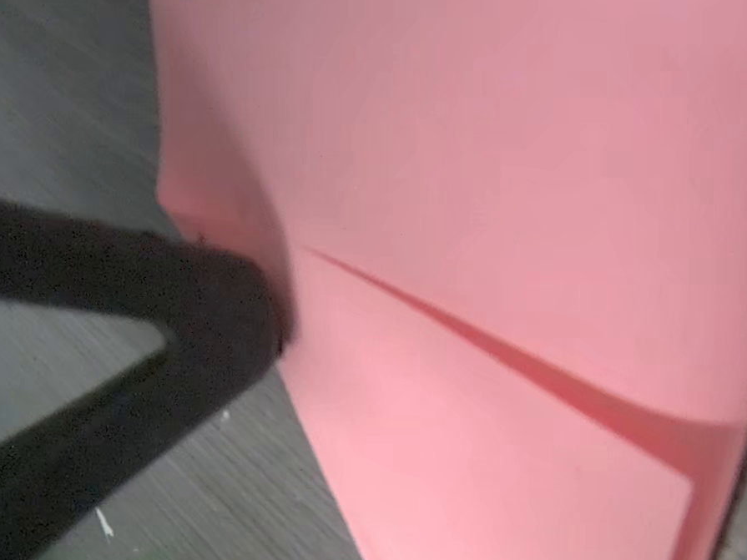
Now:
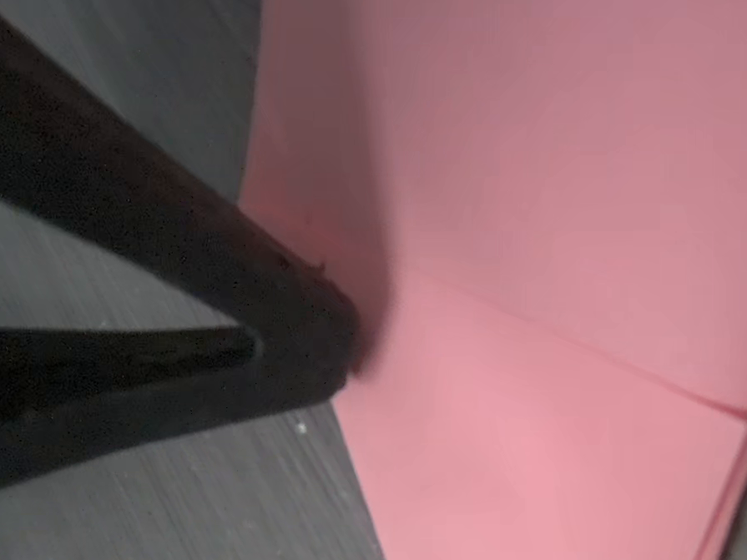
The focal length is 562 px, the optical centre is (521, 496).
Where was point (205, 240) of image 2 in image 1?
moved
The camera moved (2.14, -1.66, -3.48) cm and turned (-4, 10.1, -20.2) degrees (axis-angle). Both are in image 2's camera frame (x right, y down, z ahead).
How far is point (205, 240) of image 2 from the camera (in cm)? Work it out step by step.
Same point in image 1: it moved, so can't triangulate
Depth: about 7.2 cm
